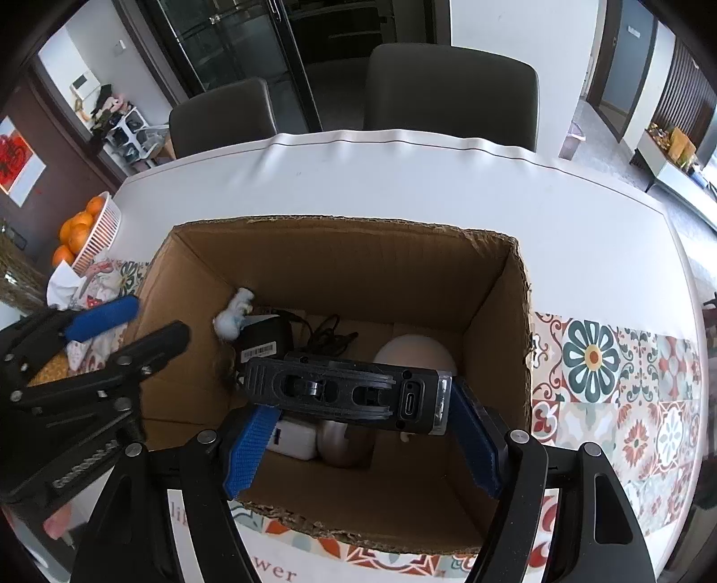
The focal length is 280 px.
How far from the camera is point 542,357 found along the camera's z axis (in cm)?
23.6

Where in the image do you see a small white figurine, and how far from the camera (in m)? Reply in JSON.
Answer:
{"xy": [233, 314], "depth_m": 0.229}

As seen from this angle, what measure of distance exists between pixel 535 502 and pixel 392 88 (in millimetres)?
656

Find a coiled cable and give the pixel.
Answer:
[327,334]

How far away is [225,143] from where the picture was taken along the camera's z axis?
0.505 metres

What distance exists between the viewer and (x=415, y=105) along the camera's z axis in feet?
1.521

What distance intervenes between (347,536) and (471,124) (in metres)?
0.651

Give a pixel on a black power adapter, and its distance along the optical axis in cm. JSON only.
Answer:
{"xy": [265, 341], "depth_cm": 22.9}

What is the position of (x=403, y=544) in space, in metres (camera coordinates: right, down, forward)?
(0.017, 0.094, 0.080)

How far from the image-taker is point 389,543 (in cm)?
8.1

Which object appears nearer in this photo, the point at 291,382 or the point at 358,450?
the point at 291,382

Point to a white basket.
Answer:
[101, 238]

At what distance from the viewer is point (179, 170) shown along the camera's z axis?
486 mm

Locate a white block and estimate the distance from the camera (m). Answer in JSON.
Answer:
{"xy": [294, 442], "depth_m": 0.197}

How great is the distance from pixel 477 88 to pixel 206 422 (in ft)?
2.292

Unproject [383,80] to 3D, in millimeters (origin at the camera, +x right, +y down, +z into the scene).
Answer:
(46, -487, 437)

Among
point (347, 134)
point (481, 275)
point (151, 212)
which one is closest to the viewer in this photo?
point (481, 275)

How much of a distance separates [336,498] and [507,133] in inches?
25.63

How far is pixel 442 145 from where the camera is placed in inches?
14.42

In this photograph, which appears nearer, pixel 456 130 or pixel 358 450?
pixel 358 450

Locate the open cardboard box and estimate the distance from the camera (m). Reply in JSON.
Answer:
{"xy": [345, 256], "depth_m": 0.165}

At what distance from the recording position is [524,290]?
109mm

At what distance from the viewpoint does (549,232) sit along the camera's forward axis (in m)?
0.286
